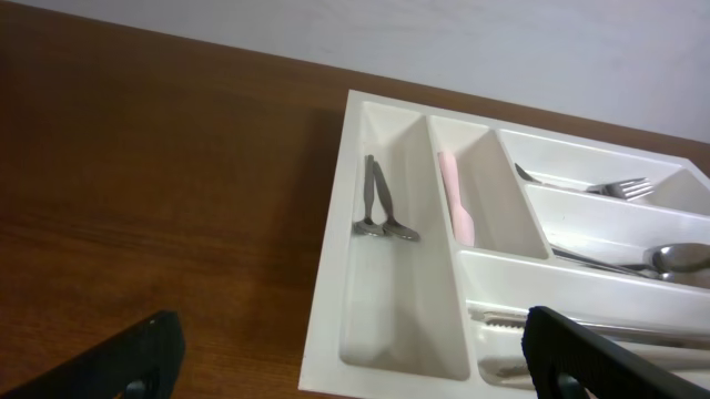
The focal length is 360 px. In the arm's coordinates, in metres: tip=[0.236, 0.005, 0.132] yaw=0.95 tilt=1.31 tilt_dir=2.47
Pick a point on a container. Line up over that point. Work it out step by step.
Container: pixel (323, 289)
Spot straight below the gripper: below the image
Gap right in the image ~ -0.001 m
Gap up in the image ~ 0.075 m
Image right, in the arm's axes = (cos(yaw), sin(yaw)) = (cos(0.95), sin(0.95)) = (0.582, 0.813)
Image up, in the arm's axes = (-sin(yaw), cos(yaw)) = (-0.813, 0.582)
Move = gap right * image right + gap up * image up = -0.001 * (0.582, 0.813) + 0.075 * (-0.813, 0.582) = (-0.062, 0.043) m
New position = tip + move = (0.236, 0.005) + (-0.062, 0.043) = (0.174, 0.048) m
Length of the move = sqrt((-0.062)**2 + 0.043**2) = 0.075 m
Lined up before moving (within 0.02 m)? 0.075 >= 0.02, so no
